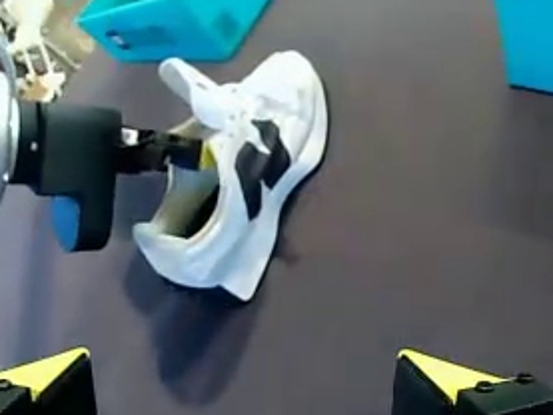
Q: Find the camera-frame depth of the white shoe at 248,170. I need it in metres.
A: 0.384
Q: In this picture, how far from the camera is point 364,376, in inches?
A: 12.5
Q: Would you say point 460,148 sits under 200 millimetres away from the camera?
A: no
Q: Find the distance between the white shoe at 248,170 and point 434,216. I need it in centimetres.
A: 17.2
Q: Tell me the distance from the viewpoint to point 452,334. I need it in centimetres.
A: 29.7
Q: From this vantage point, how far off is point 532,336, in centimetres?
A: 26.3
